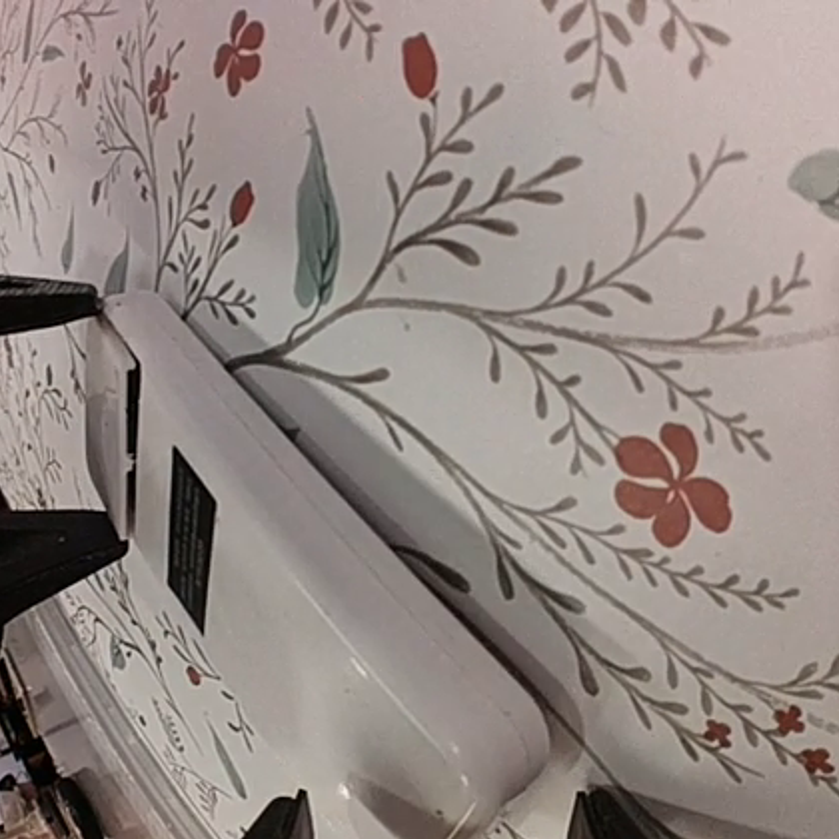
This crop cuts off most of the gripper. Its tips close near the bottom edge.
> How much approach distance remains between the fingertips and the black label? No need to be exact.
Still 4 centimeters.
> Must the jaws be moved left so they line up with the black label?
yep
